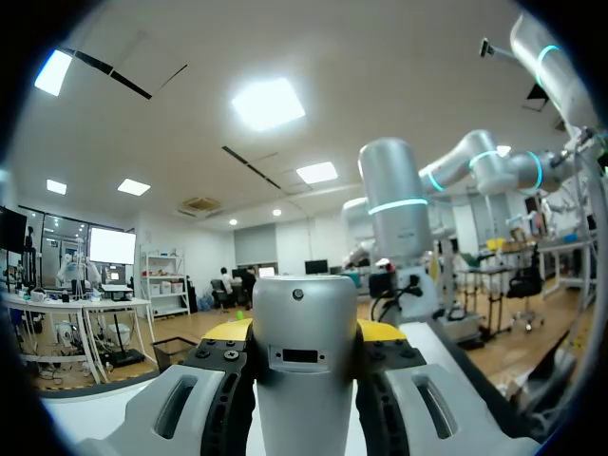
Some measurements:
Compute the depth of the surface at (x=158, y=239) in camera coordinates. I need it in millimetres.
I'd say 3932 mm.
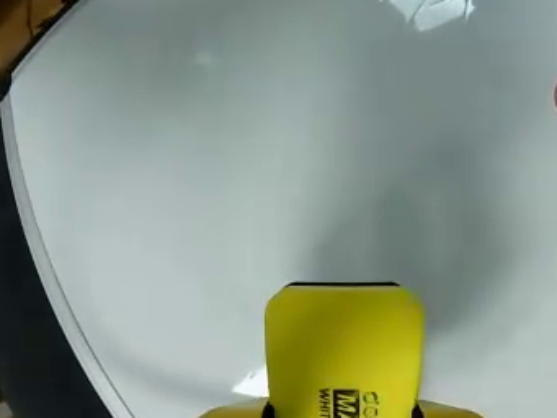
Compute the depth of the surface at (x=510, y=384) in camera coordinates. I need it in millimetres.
I'd say 133 mm.
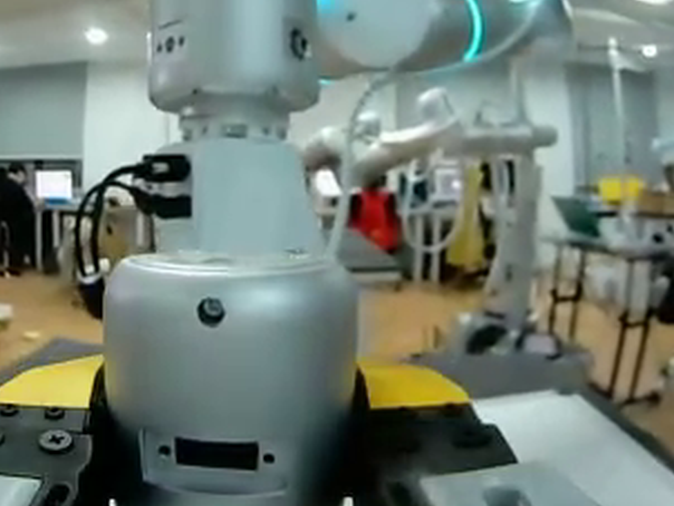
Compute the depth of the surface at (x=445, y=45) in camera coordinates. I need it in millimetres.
I'd say 399 mm.
